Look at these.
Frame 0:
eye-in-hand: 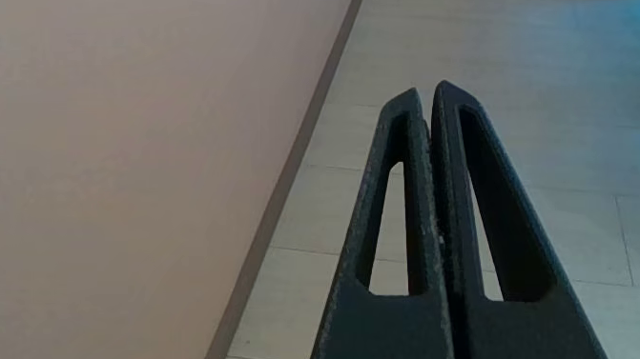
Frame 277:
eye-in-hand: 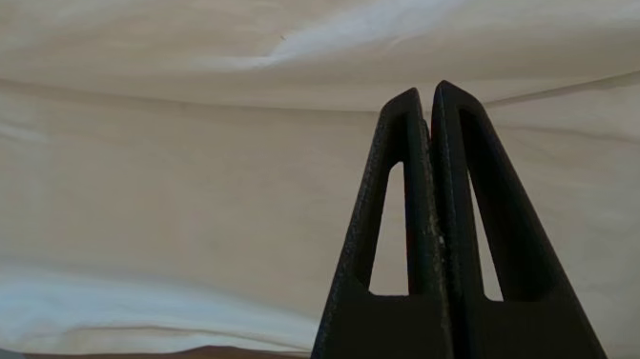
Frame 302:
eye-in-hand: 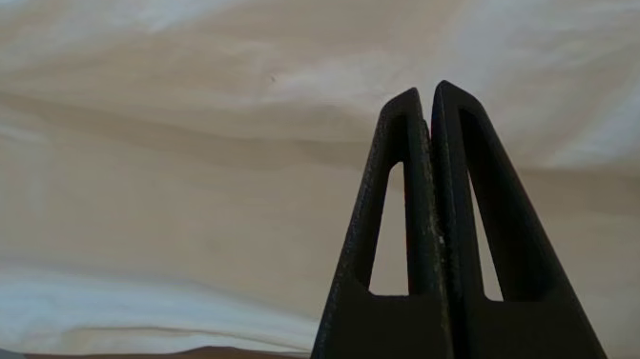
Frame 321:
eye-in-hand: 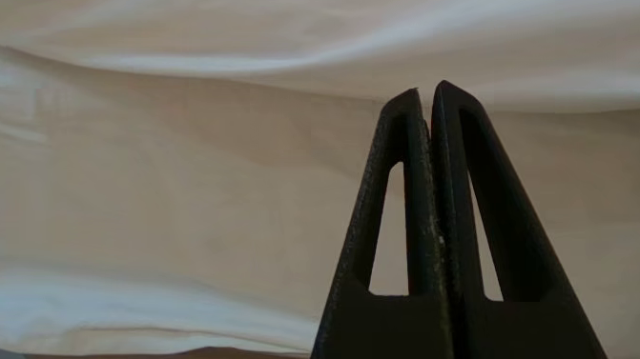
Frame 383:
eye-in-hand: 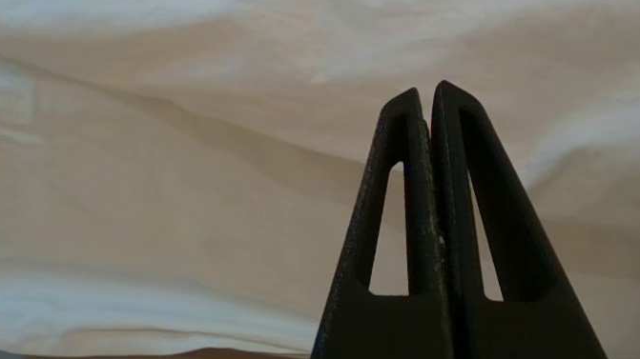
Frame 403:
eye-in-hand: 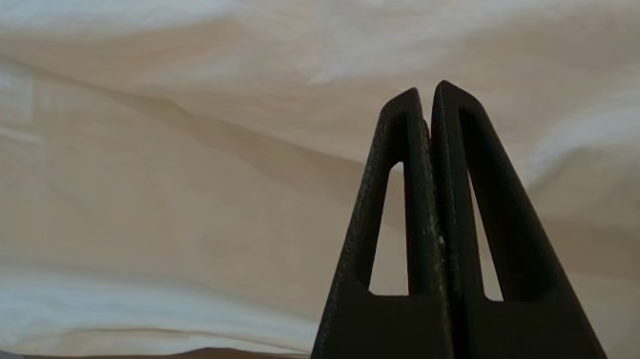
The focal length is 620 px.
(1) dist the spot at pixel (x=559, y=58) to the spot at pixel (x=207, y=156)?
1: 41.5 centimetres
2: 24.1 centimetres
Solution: 2
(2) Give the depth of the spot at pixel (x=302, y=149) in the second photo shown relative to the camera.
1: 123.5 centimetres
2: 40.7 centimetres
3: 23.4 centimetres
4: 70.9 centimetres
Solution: 2
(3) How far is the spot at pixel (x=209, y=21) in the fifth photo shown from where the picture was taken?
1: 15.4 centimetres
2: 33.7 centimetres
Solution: 2
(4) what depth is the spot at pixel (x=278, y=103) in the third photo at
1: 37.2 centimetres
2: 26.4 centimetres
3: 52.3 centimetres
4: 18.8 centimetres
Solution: 1
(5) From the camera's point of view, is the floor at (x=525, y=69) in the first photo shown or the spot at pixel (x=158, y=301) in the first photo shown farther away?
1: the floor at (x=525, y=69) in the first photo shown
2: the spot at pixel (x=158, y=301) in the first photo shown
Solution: 1
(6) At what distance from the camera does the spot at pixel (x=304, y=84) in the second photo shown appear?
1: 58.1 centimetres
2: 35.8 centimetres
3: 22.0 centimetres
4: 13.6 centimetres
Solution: 2
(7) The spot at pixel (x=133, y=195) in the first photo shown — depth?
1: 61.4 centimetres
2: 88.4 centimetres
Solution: 1
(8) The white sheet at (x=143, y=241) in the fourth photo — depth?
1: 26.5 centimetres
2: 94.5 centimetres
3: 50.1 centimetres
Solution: 3
